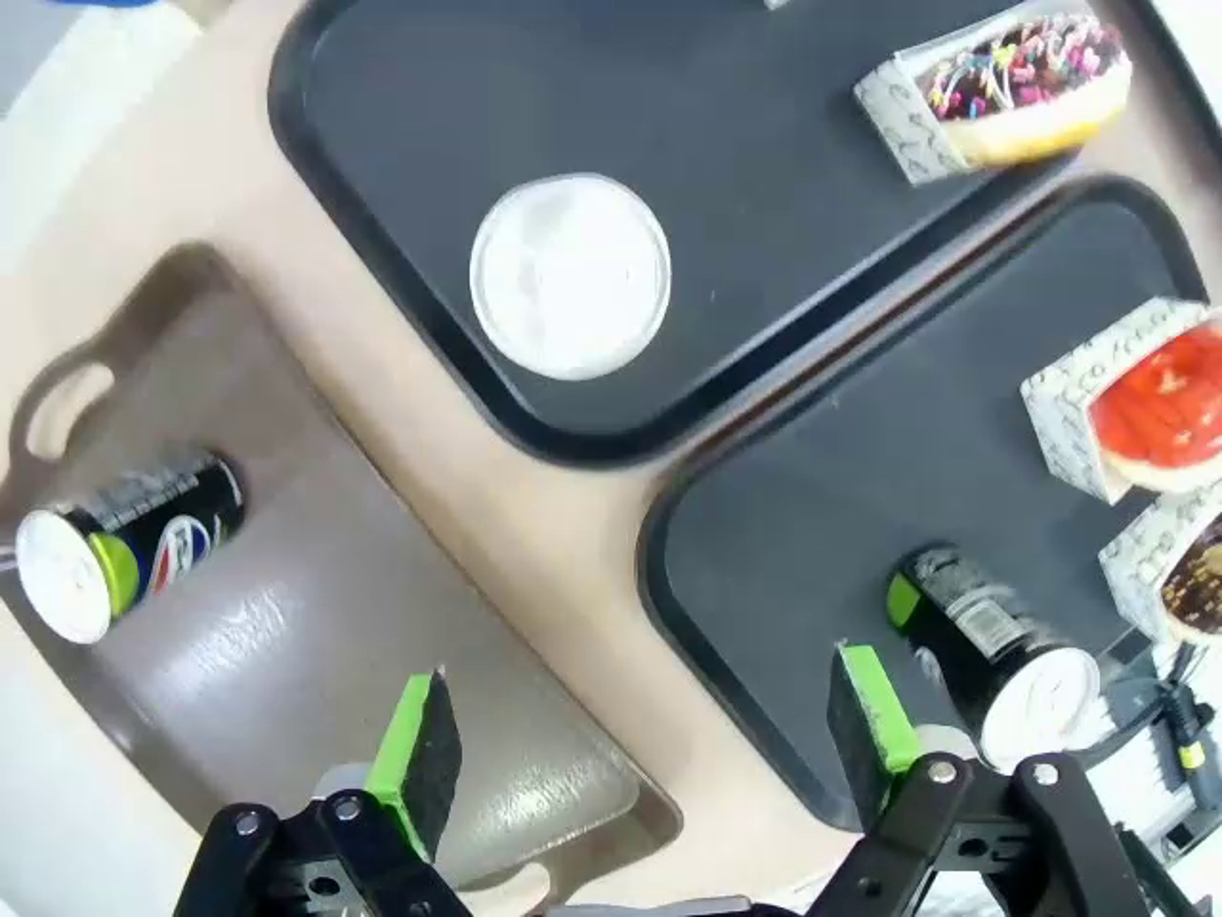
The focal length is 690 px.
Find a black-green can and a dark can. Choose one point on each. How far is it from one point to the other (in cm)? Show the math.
Black-green can: pixel (993, 652), depth: about 21.9 cm
Dark can: pixel (569, 274), depth: about 28.1 cm
Offset in the image plane: about 21.5 cm
Depth offset = 28.1 - 21.9 = 6.2 cm
Total distance = sqrt(offset in the image plane^2 + depth offset^2) = sqrt(21.5^2 + 6.2^2) = 22.4 cm
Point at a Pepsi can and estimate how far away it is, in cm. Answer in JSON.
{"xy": [125, 541], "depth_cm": 21.2}
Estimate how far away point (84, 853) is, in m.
0.41
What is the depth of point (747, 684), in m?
0.33
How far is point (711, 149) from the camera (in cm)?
26.6
